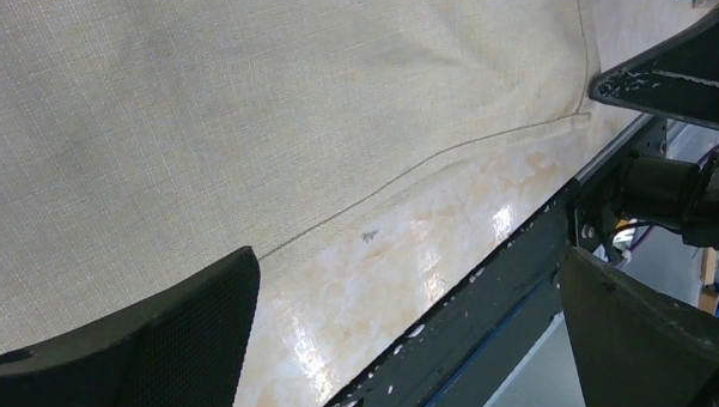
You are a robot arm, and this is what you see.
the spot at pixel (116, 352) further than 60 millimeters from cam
yes

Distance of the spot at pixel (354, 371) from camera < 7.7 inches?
no

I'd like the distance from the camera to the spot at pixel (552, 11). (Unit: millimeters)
It's about 350 millimeters away.

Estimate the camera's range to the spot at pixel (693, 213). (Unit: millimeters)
Looks like 408 millimeters.

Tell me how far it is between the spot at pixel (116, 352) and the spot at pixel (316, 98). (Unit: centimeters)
About 17.4 centimeters apart.

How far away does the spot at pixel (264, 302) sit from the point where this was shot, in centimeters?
25.0 centimeters.

